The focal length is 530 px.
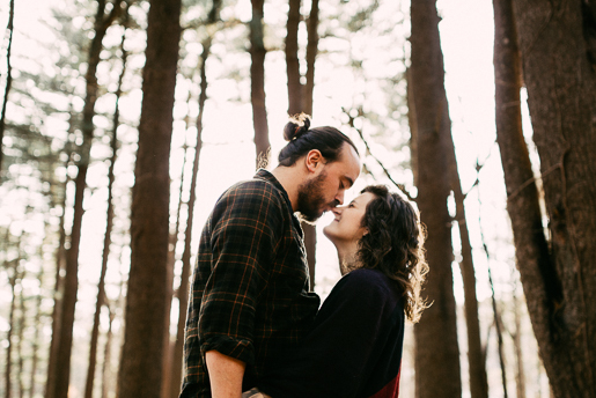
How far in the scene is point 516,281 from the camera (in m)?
20.3

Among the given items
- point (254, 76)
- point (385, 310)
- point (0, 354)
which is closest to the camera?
point (385, 310)

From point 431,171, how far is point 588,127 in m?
2.76

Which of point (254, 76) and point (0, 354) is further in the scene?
point (0, 354)

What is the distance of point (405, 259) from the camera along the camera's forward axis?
7.39 feet

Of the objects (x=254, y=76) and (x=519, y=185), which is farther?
(x=254, y=76)

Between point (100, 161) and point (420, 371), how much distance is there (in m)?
12.4

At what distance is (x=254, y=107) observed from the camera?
8.83 metres

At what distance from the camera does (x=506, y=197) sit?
426 centimetres

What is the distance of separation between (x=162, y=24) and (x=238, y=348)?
5508 millimetres

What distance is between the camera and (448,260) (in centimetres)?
610

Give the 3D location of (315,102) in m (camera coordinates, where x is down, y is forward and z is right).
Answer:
(-1.97, 10.72, 0.36)

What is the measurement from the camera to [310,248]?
8.14 meters

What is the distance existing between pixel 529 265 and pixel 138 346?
396cm

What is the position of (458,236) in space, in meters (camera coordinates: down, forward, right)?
(0.69, 9.54, 2.93)

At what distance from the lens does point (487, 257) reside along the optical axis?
6.25m

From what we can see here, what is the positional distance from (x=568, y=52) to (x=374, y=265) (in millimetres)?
2490

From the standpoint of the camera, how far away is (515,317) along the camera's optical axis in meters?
22.3

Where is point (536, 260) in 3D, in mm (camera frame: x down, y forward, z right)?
(454, 3834, 1748)

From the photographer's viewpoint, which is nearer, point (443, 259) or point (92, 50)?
point (443, 259)

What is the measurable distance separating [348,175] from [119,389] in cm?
450

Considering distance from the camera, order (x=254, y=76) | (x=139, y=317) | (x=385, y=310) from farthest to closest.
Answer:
(x=254, y=76) > (x=139, y=317) > (x=385, y=310)

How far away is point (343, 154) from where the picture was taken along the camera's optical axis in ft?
7.25
